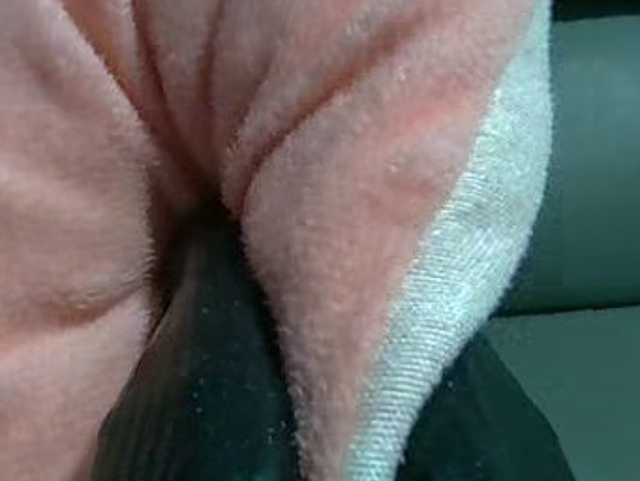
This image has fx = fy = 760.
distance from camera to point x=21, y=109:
3.6 inches
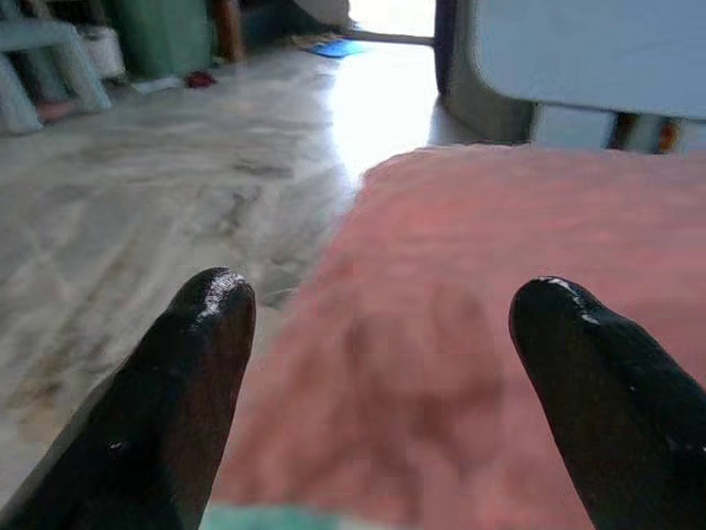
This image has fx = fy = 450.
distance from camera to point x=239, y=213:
41.2 inches
